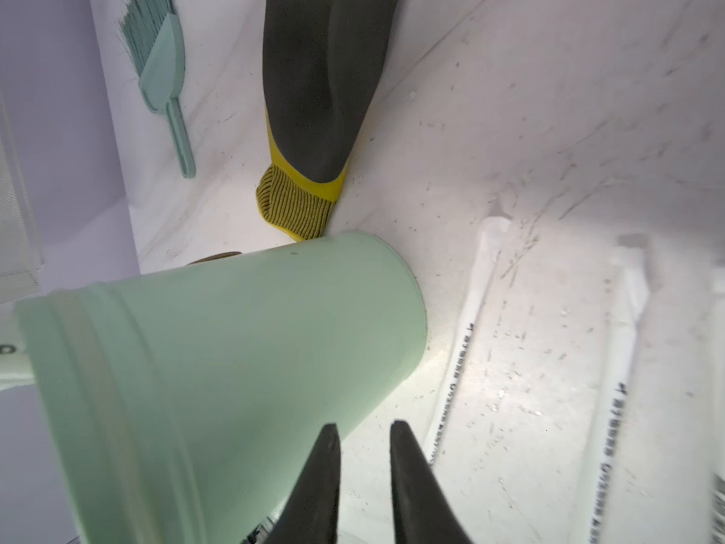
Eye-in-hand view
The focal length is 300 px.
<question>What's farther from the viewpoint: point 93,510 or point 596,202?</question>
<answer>point 596,202</answer>
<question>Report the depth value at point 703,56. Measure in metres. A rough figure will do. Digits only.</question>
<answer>0.10</answer>
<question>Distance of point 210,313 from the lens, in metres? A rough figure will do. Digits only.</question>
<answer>0.11</answer>
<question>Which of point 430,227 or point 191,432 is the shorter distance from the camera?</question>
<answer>point 191,432</answer>
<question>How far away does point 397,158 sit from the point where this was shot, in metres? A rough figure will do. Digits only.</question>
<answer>0.17</answer>
